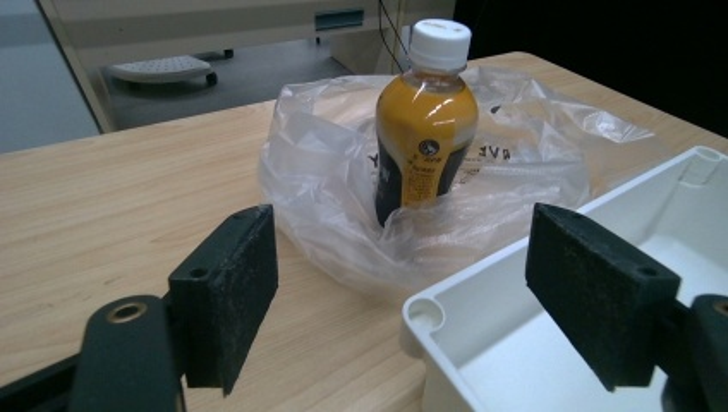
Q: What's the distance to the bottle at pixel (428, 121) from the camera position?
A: 7.7 inches
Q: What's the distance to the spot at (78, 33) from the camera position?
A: 42.2 inches
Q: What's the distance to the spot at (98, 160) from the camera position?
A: 14.0 inches
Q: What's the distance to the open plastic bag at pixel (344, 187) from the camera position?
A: 9.4 inches
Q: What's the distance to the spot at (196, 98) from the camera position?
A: 65.8 inches
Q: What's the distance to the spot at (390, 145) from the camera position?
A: 8.5 inches
